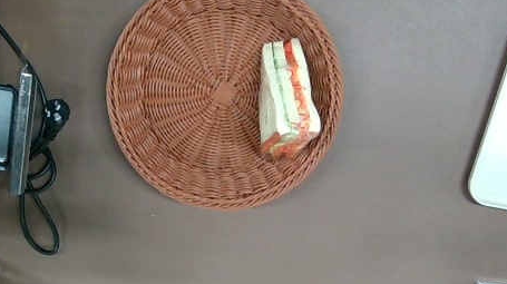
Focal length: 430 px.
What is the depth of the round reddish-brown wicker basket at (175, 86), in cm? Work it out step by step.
Physical span: about 29.4 cm
Edge pixels: (106, 90), (342, 90)
Span in pixels = 342 - 106 = 236 px
Depth = focal length * physical span / span in pixels = 430 * 29.4 / 236 = 53.6 cm
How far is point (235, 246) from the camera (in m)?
0.635
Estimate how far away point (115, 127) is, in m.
0.548
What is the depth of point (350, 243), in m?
0.633
